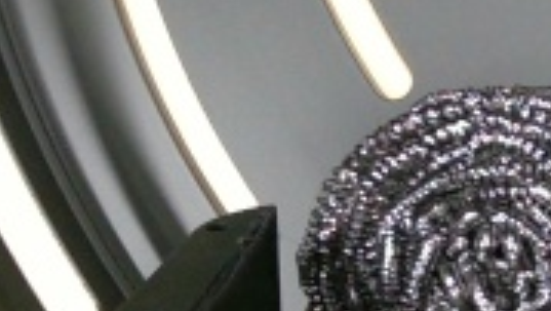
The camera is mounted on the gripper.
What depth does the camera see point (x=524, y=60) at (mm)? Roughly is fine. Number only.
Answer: 126
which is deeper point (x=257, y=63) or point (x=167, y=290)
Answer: point (x=257, y=63)
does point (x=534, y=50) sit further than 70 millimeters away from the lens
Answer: yep
